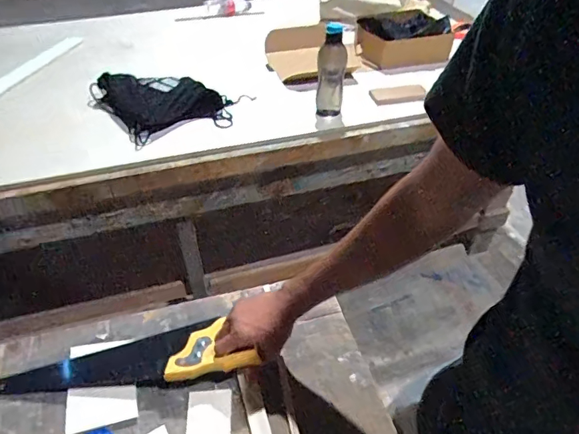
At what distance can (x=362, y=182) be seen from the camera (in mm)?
1437

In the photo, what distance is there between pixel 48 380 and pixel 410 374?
120.3 cm

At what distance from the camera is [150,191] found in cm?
117.1

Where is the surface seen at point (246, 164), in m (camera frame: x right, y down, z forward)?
(-0.116, -0.140, 1.202)

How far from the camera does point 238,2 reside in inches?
87.68

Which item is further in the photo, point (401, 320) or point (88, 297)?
point (401, 320)

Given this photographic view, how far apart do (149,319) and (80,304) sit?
33.41 inches

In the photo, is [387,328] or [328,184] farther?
[387,328]

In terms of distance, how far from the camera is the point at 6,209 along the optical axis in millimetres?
1106

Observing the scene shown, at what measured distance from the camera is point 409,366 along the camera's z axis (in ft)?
5.16

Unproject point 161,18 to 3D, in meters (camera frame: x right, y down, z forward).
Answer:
(-0.632, -0.983, 2.222)

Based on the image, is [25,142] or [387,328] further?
[387,328]

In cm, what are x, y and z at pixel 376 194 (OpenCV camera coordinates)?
(28.4, -7.3, 149.0)

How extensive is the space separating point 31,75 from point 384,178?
4.584ft

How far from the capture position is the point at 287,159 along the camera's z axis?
1.25 meters

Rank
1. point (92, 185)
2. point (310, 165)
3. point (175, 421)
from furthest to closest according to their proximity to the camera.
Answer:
point (310, 165) → point (92, 185) → point (175, 421)

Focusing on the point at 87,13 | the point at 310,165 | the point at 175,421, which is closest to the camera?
the point at 175,421

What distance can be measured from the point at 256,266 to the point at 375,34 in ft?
2.95

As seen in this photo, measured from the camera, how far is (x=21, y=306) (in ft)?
4.62

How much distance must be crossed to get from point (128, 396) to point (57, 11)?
233.3cm

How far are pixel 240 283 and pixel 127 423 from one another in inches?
38.85

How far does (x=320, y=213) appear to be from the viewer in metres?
1.50

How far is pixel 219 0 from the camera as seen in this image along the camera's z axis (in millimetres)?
2105
